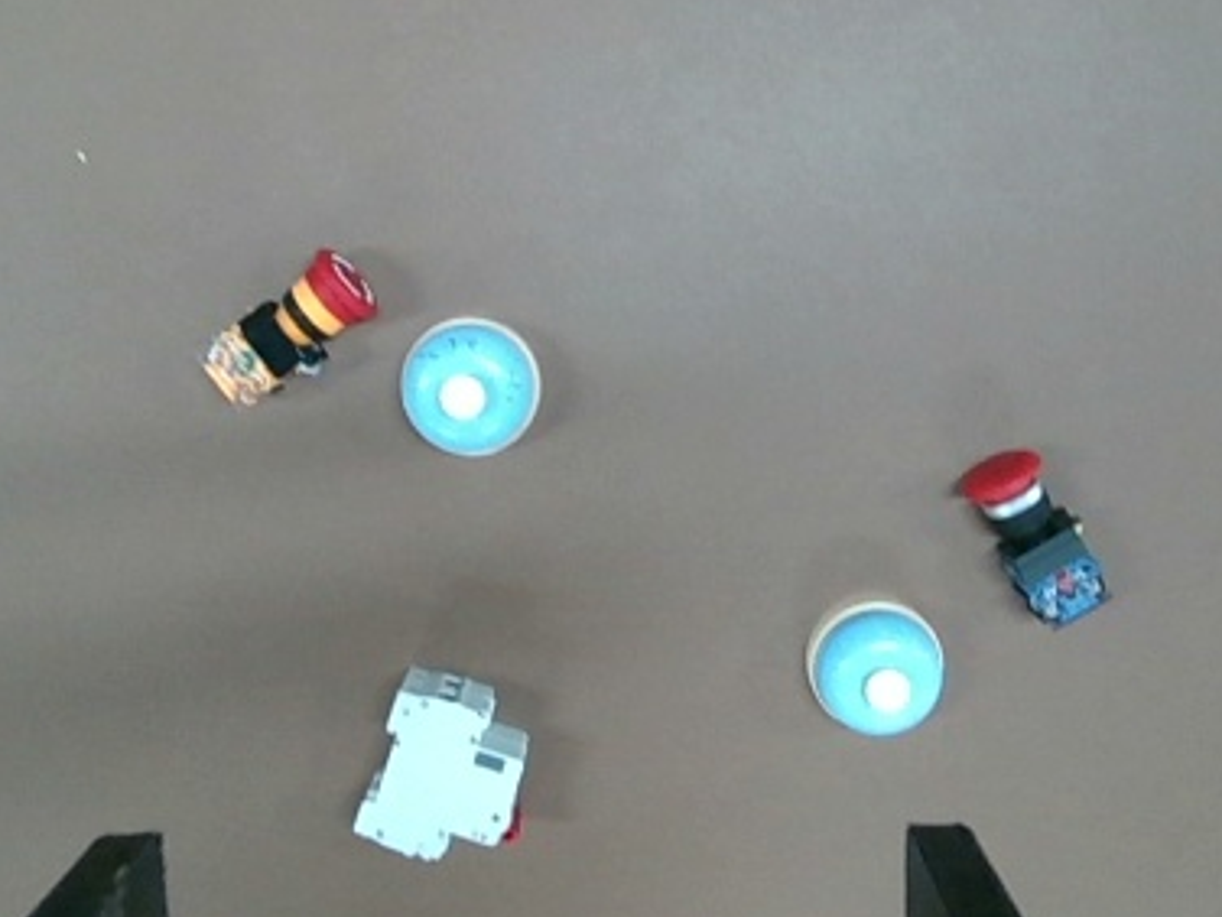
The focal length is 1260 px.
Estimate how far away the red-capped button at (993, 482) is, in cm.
57.0
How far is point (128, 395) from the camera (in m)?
0.594
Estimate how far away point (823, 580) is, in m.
0.602
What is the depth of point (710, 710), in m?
0.611
